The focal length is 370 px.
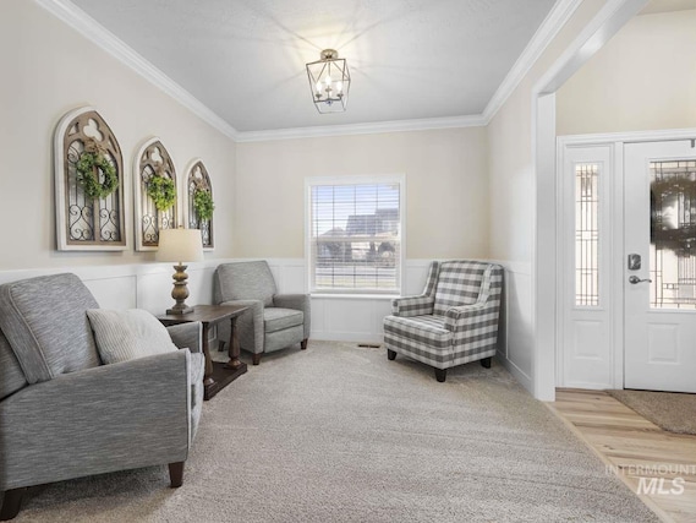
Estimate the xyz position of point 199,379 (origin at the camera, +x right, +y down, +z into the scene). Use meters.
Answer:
(-0.83, 0.65, 1.99)

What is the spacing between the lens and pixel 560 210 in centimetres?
301

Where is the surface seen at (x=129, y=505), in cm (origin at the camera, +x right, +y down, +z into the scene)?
(-96, 106, 155)

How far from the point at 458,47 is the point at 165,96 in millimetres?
2474

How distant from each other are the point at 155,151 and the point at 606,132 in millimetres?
3647

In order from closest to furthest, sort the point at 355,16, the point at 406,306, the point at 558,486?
the point at 558,486 < the point at 355,16 < the point at 406,306

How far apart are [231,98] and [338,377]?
2841 mm

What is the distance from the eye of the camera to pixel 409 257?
4.36 meters

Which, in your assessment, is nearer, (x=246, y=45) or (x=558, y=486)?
(x=558, y=486)

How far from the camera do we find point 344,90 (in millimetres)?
3383

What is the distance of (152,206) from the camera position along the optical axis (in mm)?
2977

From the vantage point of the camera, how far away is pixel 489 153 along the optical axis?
415cm

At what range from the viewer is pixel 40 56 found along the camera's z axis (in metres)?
2.01

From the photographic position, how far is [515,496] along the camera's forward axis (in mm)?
1686

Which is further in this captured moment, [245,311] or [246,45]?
[245,311]

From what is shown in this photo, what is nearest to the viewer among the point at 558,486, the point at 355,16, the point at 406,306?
the point at 558,486

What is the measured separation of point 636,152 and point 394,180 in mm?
2219

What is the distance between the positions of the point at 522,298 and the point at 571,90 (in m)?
1.71

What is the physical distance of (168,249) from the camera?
2.81 meters

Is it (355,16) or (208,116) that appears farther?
(208,116)

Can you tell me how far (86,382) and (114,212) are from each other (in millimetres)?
1495

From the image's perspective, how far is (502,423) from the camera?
238 centimetres

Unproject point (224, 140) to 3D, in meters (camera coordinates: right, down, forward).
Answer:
(-1.50, -1.46, 4.34)
